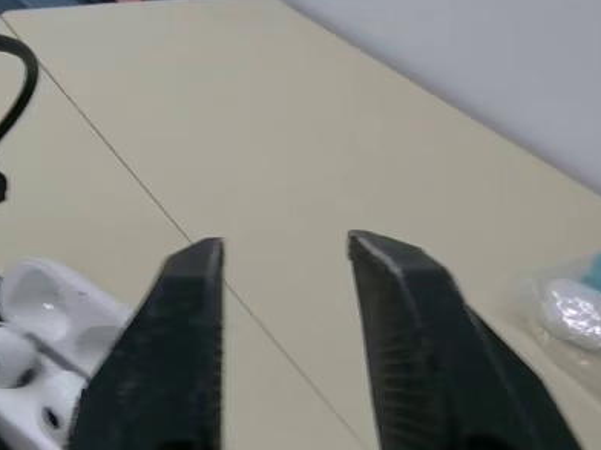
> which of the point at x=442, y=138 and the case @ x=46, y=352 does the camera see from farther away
The point at x=442, y=138, it's more distant.
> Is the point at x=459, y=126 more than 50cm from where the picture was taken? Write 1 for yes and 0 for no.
1
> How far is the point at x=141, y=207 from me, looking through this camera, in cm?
About 43.0cm.
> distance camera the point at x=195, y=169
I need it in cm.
It's roughly 48.0cm from the lens.
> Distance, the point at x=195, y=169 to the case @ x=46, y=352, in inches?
Around 13.5in, point to point.
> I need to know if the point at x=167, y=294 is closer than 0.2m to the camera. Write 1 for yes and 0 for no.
1
